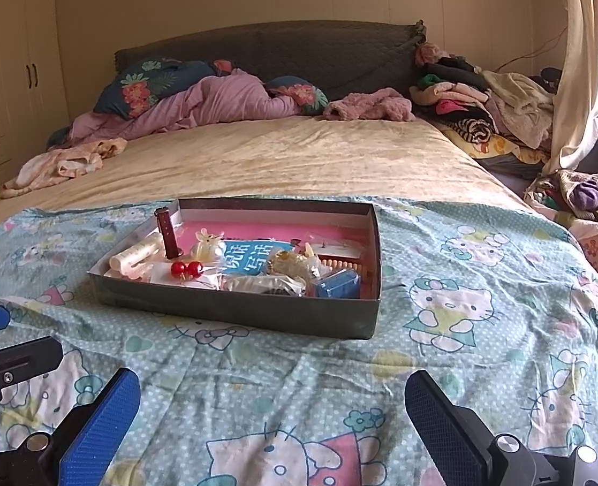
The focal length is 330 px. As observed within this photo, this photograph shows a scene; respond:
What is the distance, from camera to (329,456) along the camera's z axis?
0.180 m

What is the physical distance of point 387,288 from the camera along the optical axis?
1.068 feet

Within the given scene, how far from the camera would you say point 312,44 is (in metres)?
1.779

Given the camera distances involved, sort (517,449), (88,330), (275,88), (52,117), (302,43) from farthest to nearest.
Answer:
(52,117)
(302,43)
(275,88)
(88,330)
(517,449)

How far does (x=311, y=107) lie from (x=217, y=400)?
1.518m

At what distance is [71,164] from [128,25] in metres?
1.821

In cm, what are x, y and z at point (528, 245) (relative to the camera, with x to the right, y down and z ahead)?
(34.8, -0.7, 41.0)

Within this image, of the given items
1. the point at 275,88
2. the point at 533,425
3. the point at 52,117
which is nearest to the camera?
the point at 533,425

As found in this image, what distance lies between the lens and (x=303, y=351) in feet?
0.850

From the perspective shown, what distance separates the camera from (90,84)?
2.154 m

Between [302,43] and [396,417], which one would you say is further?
[302,43]

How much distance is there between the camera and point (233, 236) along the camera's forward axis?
0.443 meters

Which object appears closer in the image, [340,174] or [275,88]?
[340,174]

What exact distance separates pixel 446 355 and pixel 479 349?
0.118 ft

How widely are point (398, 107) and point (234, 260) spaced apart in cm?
131.8

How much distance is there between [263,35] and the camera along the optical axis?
70.66 inches

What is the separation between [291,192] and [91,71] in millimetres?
2658

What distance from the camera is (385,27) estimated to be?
1.748 m

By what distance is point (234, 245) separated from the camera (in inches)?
16.51

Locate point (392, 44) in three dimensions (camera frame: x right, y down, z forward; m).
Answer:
(0.601, -1.251, 1.732)

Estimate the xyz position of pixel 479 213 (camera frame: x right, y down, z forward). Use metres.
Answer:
(0.294, -0.055, 0.478)

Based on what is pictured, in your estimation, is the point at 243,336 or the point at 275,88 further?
the point at 275,88

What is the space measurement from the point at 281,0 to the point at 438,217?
214.0 centimetres
